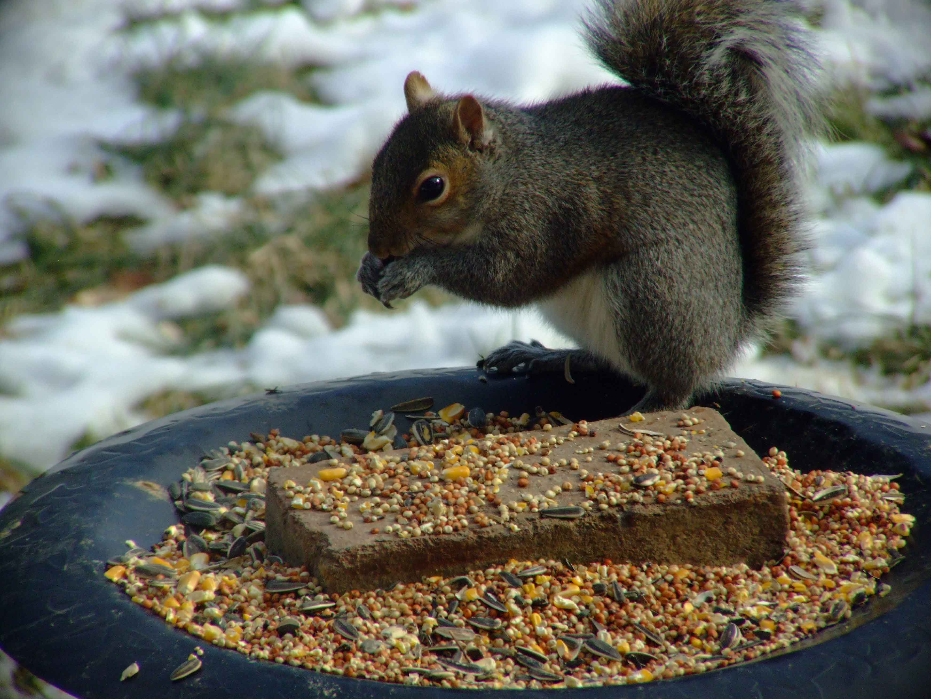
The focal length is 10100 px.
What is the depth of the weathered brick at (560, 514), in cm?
370.0
